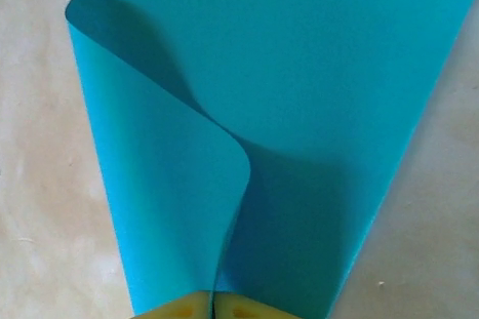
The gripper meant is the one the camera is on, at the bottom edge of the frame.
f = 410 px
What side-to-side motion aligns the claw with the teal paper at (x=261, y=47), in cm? right by 1.0 centimetres
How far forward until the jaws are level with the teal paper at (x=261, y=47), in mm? 22 millimetres
